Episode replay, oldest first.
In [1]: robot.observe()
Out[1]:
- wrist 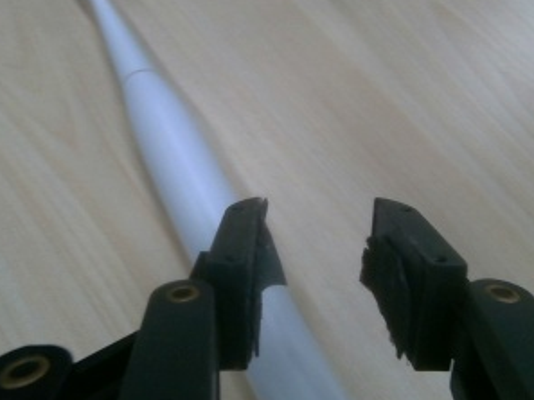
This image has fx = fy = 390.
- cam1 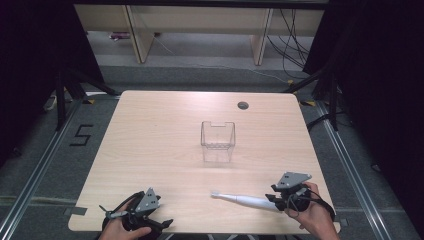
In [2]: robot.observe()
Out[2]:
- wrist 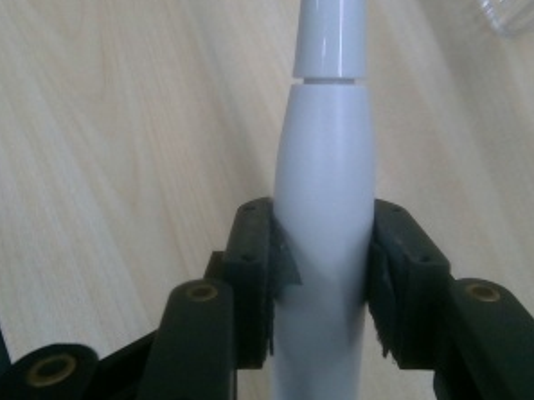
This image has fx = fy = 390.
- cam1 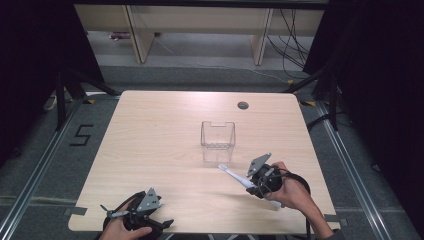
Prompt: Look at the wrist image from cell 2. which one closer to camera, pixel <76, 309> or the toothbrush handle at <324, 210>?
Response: toothbrush handle at <324, 210>

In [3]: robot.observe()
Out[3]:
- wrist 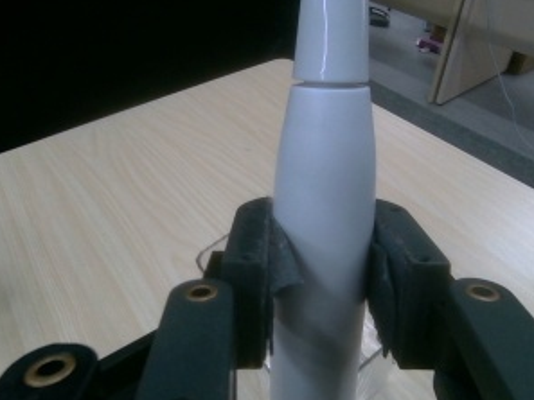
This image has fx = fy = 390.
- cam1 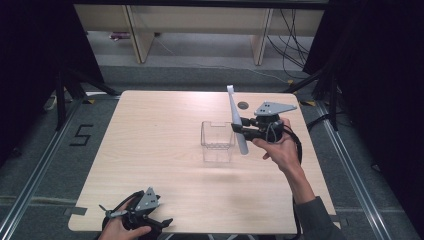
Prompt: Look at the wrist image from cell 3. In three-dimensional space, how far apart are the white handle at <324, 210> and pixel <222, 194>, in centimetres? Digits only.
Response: 35.1

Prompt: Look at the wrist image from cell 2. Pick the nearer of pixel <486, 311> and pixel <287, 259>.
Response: pixel <486, 311>

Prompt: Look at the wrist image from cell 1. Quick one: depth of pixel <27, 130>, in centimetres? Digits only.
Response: 16.8

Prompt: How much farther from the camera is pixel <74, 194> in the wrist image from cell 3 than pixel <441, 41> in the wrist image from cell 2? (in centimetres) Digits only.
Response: 27.1

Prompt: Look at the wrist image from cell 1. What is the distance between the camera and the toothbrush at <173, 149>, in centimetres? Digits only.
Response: 15.4

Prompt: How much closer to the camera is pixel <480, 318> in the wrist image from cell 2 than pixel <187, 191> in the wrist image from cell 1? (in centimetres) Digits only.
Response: 8.0

